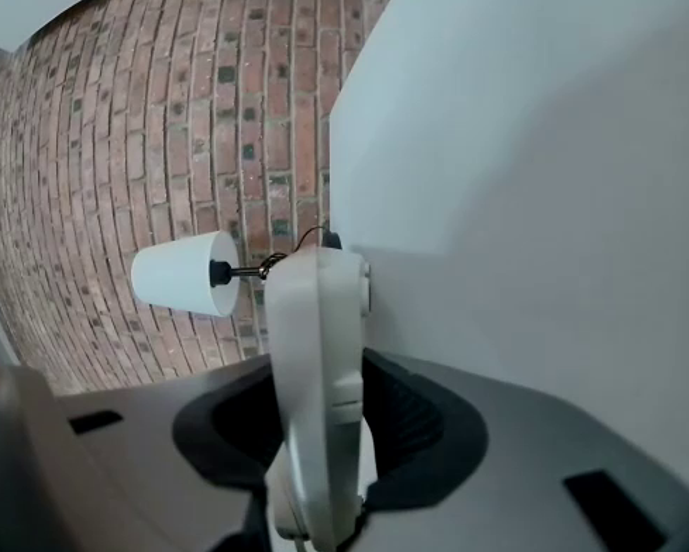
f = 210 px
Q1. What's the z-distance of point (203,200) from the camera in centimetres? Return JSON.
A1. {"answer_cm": 39.5}

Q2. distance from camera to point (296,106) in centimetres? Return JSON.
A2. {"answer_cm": 36.4}

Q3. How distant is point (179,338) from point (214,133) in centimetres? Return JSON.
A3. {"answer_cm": 54.5}

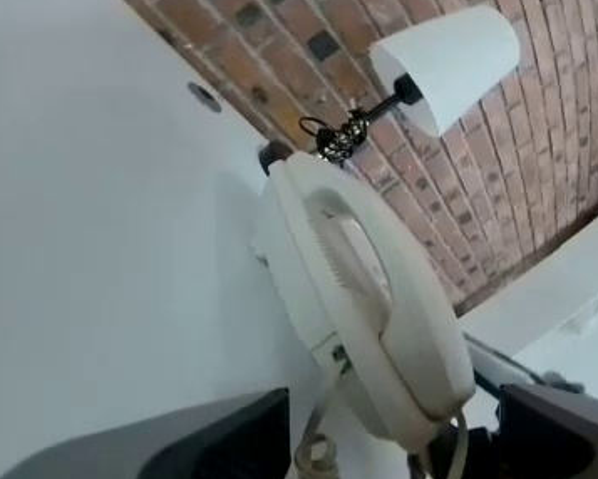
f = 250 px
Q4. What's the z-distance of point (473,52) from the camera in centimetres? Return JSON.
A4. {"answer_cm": 22.0}

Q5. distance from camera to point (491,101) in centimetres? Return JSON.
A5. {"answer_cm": 39.4}

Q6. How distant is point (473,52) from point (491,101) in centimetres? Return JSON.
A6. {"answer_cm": 26.5}

